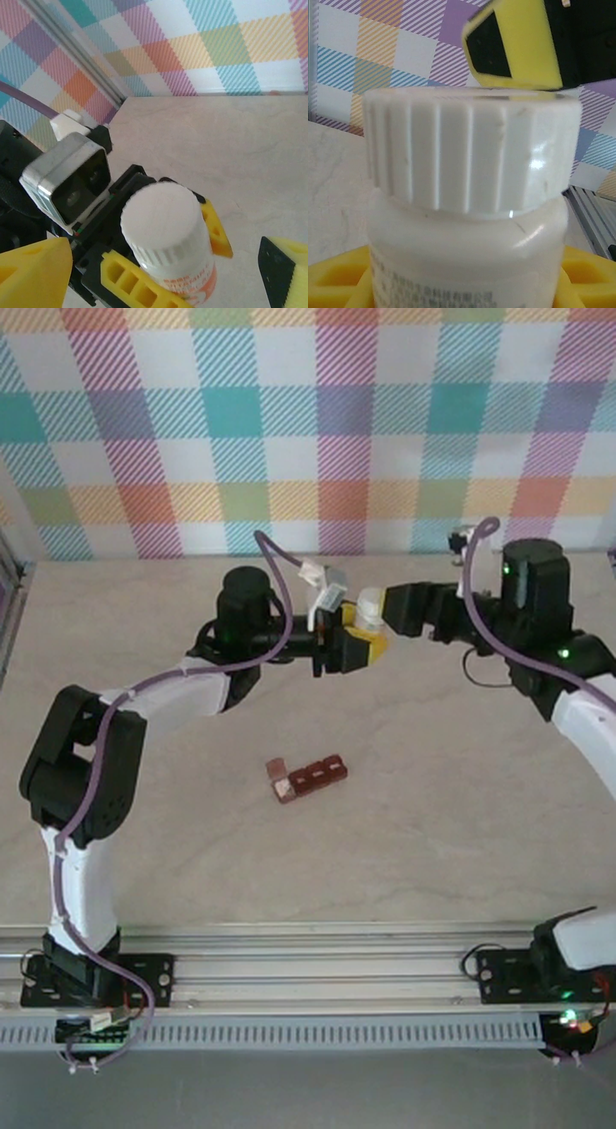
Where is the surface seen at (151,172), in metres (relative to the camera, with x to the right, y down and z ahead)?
(-0.005, 0.044, 0.588)

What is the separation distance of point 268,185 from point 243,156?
79mm

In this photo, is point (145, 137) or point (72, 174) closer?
point (72, 174)

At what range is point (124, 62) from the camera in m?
0.73

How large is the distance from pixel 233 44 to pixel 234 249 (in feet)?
1.24

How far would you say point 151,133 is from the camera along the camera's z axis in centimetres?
67.7

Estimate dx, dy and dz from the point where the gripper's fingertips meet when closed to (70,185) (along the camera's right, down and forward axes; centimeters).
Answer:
(-4.9, -1.9, 4.2)

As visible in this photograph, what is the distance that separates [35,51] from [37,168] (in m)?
0.71

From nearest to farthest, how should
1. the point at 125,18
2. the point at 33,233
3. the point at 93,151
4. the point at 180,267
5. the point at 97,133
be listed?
1. the point at 180,267
2. the point at 93,151
3. the point at 97,133
4. the point at 33,233
5. the point at 125,18

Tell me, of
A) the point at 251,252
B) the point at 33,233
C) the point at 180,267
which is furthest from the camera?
the point at 251,252

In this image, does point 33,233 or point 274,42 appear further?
point 274,42

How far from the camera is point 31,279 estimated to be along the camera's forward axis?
0.222ft

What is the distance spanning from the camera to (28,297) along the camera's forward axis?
0.219ft

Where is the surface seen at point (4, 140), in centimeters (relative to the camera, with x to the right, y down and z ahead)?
(-11.3, -1.0, 19.3)

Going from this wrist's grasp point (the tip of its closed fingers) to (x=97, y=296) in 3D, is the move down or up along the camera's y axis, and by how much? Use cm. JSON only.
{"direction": "down", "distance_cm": 4.6}

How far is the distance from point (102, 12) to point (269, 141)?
481mm

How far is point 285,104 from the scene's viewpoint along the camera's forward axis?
1.613 ft

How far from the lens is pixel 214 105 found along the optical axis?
23.76 inches

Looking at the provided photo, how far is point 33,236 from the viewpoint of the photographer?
23.0 cm

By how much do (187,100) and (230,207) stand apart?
13.44 inches

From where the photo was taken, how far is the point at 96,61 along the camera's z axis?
0.81 metres

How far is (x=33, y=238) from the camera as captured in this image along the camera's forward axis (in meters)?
0.23

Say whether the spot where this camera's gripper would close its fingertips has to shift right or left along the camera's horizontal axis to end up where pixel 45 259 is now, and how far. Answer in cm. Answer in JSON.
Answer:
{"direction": "left", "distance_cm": 3.7}

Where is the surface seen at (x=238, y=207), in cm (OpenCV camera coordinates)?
(14.4, 9.1, 42.4)

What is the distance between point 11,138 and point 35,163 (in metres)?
0.08

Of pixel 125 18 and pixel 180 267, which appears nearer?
pixel 180 267

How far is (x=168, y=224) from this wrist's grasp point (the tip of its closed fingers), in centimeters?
2.6
